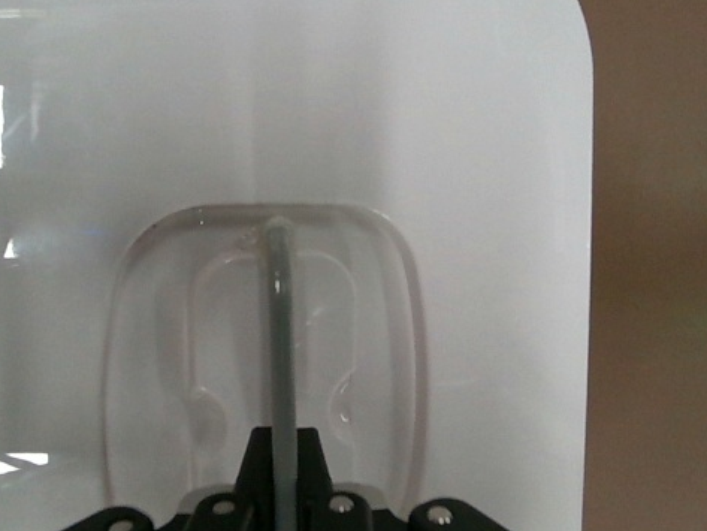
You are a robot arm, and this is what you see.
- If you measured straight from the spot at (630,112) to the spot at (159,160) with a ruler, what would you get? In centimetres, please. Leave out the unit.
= 39
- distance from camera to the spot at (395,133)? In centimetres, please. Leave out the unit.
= 18
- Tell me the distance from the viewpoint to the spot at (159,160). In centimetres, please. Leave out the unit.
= 16
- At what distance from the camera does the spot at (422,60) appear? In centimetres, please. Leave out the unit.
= 18
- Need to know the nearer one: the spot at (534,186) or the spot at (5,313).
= spot at (5,313)
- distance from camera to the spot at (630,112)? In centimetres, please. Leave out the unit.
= 44
